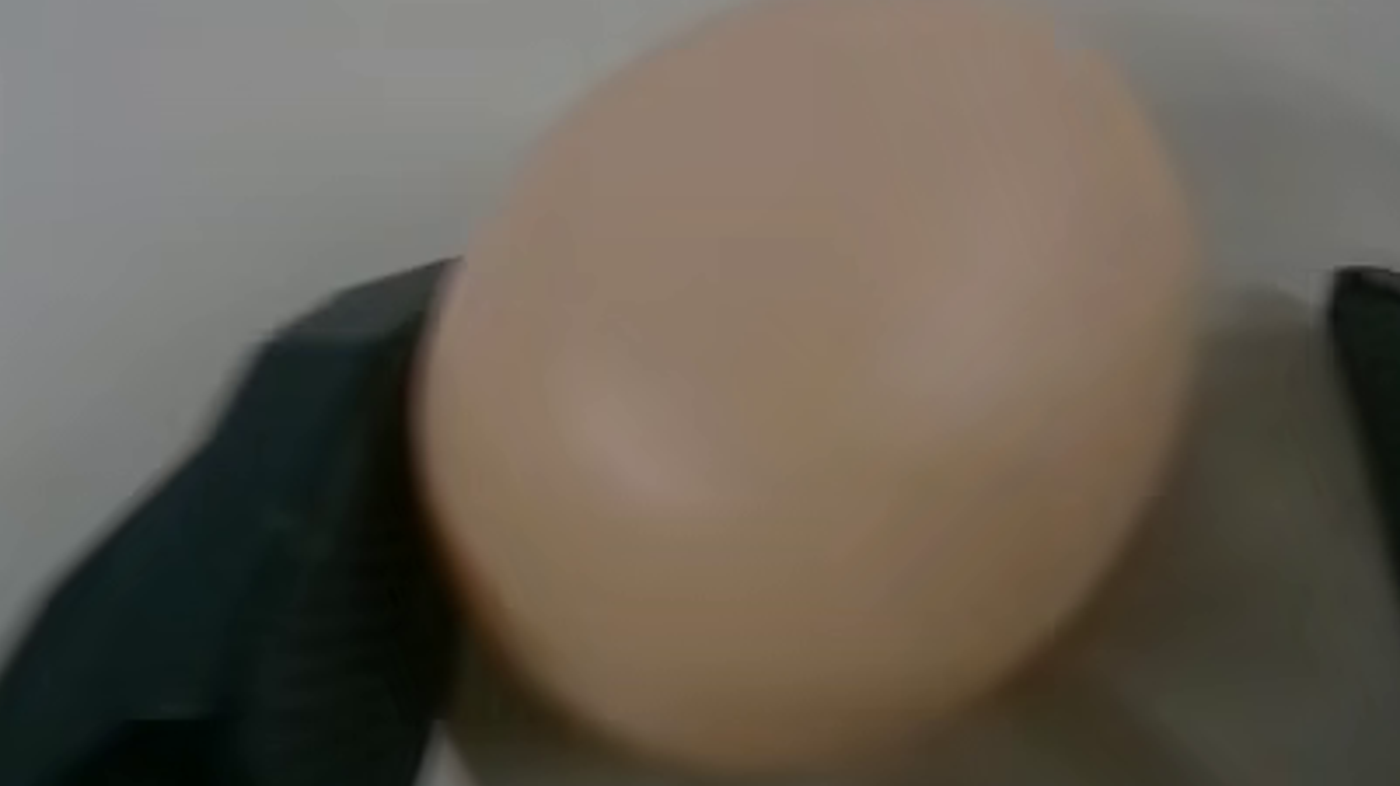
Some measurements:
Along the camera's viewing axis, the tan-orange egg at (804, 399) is 7.0 cm out.
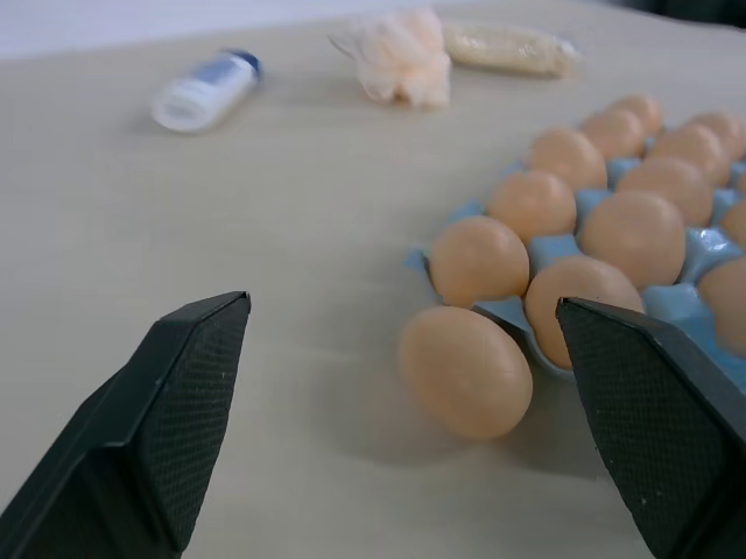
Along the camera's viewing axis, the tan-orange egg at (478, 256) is 17.0 cm out.
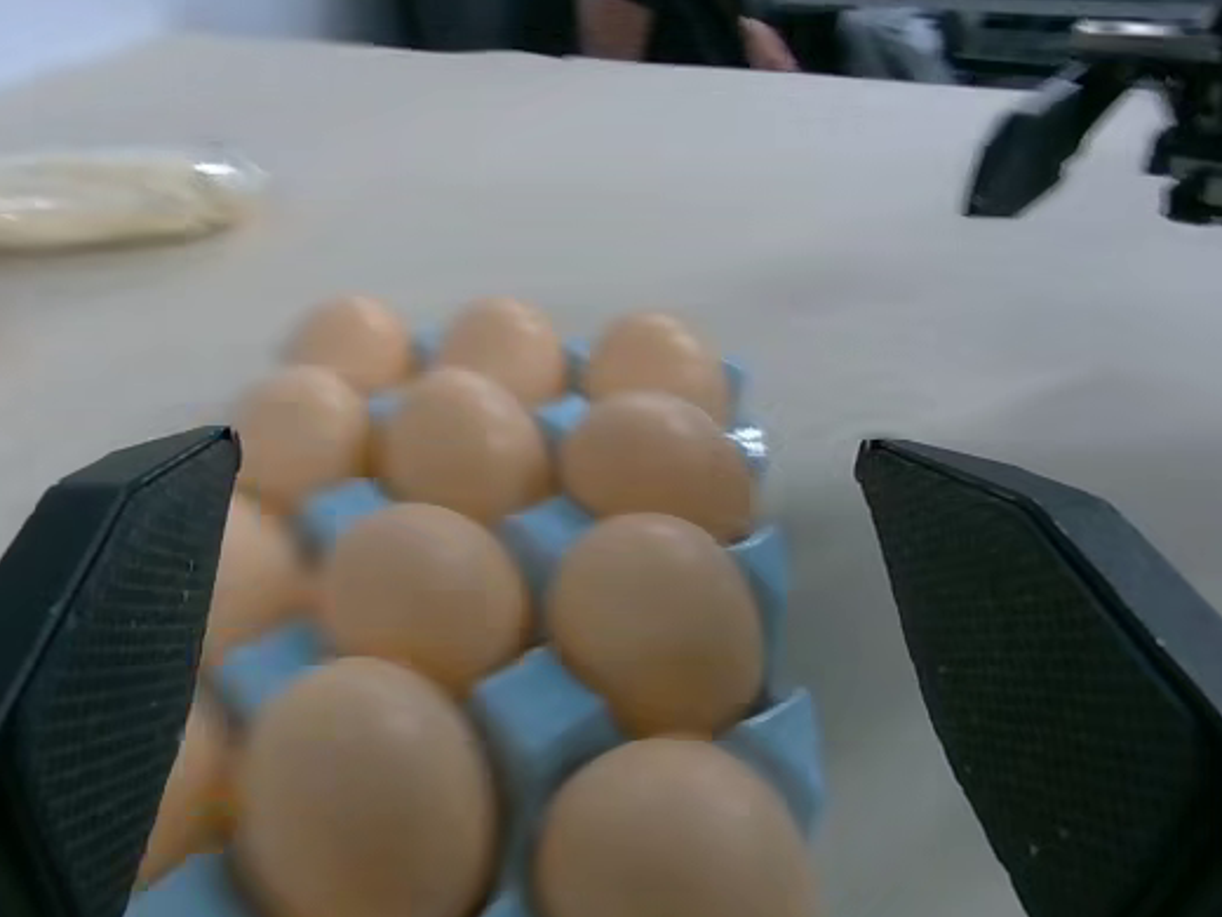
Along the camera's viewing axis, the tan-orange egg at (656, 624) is 17.4 cm out.
